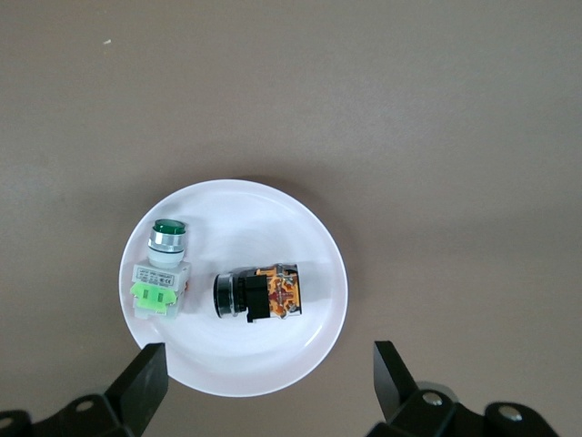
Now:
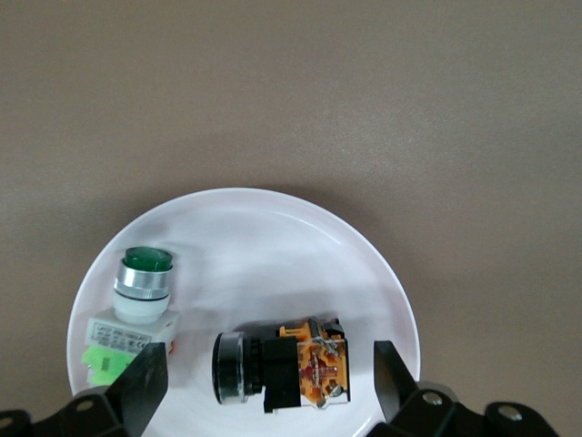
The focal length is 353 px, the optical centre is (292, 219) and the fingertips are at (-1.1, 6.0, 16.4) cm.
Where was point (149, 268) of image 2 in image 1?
[171, 232]
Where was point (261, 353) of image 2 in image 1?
[244, 285]
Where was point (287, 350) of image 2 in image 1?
[260, 282]
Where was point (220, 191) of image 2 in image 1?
[215, 182]
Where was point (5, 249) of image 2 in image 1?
[71, 222]
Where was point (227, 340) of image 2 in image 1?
[222, 278]
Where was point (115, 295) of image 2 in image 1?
[149, 249]
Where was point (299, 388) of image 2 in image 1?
[269, 306]
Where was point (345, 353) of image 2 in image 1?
[297, 283]
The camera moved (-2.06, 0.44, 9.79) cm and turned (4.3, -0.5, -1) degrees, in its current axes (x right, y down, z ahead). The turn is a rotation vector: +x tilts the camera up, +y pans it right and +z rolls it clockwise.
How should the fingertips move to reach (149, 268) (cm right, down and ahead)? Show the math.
Same point in image 1: (171, 232)
Lens distortion: small
Corrected for the turn = (171, 232) rotated by (-4.3, 0.5, 1) degrees = (173, 256)
Shift in x = 173 - 149 = 24 px
Pixels from centre = 173 - 292 = -119 px
Depth = (focal length * move right - pixels from centre * move ahead) / shift = (353 * (-2.06) - (-119) * 9.79) / 24 = (-727.18 - (-1165.01)) / 24 = 437.83 / 24 = 18.2 cm
Right of the camera = (x - centre x) * depth / focal length = (149 - 292) * 18.2 / 353 = -7.4 cm
Down from the camera = (y - centre y) * depth / focal length = (268 - 219) * 18.2 / 353 = 2.5 cm
From the fingertips = (right, down, depth) - fingertips = (-7.4, 2.5, 18.2) - (-1.1, 6.0, 16.4) = (-6.3, -3.5, 1.8) cm
Between the fingers? no
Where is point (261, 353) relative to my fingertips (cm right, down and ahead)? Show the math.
Same point in image 1: (244, 285)
Lens distortion: small
Corrected for the turn = (244, 285) rotated by (-4.3, 0.5, 1) degrees = (245, 312)
Shift in y = 312 - 353 = -41 px
Pixels from centre = 312 - 219 = 93 px
Depth = (focal length * move down - pixels from centre * move ahead) / shift = (353 * 0.44 - 93 * 9.79) / (-41) = (155.32 - 910.47) / (-41) = -755.15 / (-41) = 18.4 cm
Right of the camera = (x - centre x) * depth / focal length = (261 - 292) * 18.4 / 353 = -1.6 cm
Down from the camera = (y - centre y) * depth / focal length = (353 - 219) * 18.4 / 353 = 7.0 cm
From the fingertips = (right, down, depth) - fingertips = (-1.6, 7.0, 18.4) - (-1.1, 6.0, 16.4) = (-0.5, 1.0, 2.0) cm
Between the fingers? no
